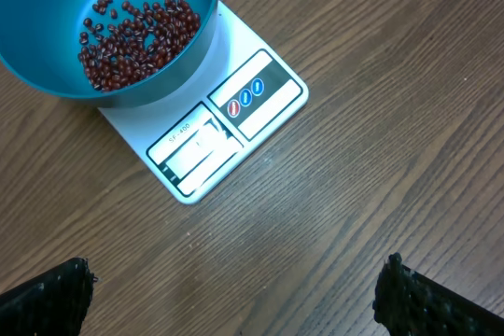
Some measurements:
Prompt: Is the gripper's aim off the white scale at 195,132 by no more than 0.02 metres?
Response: no

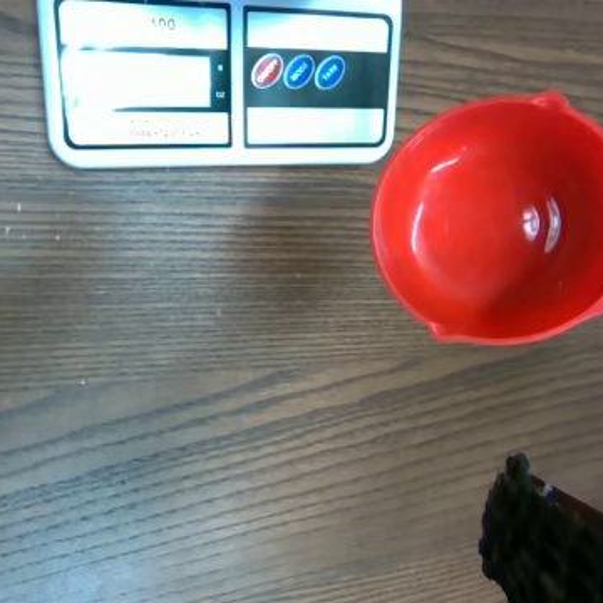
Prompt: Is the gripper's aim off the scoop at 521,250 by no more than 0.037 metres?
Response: no

